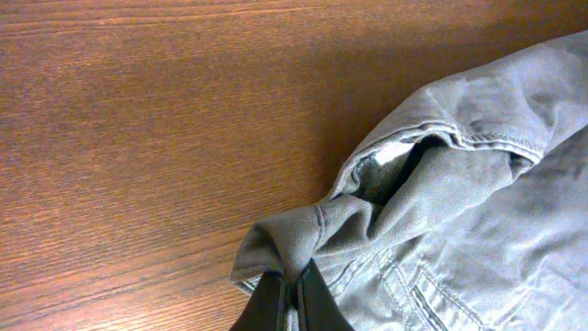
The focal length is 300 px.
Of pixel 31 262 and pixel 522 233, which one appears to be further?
pixel 522 233

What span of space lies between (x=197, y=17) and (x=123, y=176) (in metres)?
0.11

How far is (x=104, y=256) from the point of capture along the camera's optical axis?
0.18 m

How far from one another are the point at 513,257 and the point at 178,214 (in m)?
0.22

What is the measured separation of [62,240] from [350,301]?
0.18 meters

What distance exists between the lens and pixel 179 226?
188 millimetres

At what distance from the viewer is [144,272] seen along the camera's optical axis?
183 mm

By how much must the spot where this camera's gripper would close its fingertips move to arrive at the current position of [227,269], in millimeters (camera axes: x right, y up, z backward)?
(-43, -33, -98)

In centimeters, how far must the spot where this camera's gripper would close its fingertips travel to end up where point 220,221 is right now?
10.8

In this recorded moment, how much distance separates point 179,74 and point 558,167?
0.927 feet

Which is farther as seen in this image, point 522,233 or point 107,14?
point 522,233

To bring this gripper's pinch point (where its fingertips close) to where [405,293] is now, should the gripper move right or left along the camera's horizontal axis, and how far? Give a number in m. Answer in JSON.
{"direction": "right", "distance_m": 0.073}

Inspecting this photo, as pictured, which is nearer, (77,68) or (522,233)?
(77,68)

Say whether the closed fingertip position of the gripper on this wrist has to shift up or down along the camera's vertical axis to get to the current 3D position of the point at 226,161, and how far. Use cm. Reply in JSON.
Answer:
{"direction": "up", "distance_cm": 3.7}

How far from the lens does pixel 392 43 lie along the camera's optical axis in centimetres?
21.9

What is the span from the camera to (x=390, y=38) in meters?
0.22

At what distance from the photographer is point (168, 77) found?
0.19 metres

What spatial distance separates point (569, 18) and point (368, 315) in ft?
0.96

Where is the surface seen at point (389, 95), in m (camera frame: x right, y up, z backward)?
(0.069, 0.052, -0.217)

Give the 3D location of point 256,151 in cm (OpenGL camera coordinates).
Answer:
(-2.5, 1.0, -19.8)

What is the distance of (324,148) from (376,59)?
3.00 inches

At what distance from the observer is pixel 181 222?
18.8cm

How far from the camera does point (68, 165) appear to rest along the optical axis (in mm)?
176

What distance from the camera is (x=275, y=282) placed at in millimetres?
74

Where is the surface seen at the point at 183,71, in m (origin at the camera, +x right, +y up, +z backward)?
(-0.071, 0.061, -0.190)
